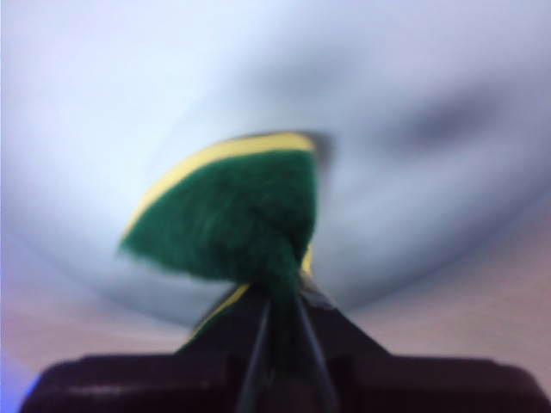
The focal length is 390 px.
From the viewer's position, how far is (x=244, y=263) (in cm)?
13.2

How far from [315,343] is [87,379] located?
0.153 feet

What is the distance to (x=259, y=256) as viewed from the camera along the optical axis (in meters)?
0.130

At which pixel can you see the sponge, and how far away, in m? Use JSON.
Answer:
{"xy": [232, 214], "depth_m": 0.160}

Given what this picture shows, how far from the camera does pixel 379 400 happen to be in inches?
2.13

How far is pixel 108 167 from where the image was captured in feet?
0.580

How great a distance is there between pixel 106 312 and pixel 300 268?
0.102 metres

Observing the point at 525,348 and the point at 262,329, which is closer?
the point at 262,329

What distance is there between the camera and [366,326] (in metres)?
0.217

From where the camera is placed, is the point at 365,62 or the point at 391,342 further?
the point at 391,342

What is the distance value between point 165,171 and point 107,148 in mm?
27

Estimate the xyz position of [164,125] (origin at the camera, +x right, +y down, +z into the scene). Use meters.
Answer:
(-0.054, -0.036, 0.176)

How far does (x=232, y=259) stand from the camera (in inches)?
5.72

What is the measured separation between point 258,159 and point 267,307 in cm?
8.7

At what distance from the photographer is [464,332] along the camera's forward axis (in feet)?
0.759

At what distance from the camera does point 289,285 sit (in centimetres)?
11.7

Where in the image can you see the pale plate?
[413, 111]

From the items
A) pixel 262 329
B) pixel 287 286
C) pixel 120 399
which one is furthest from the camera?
pixel 287 286

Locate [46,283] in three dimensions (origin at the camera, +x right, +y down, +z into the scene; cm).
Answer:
(-11.0, 3.7, 18.3)
